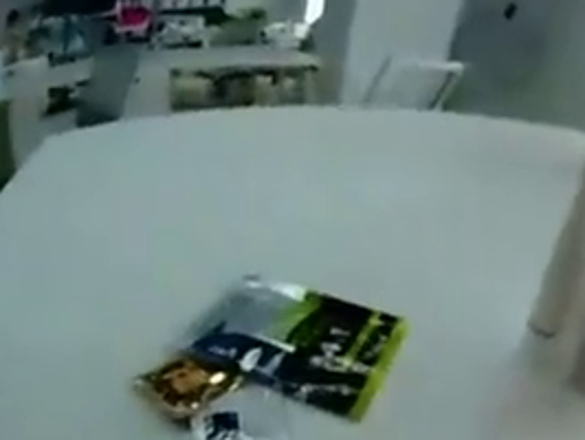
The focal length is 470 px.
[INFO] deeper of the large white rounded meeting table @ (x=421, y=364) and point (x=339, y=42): Point (x=339, y=42)
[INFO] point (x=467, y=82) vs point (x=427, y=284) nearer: Point (x=427, y=284)
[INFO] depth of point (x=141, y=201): 61.2 cm
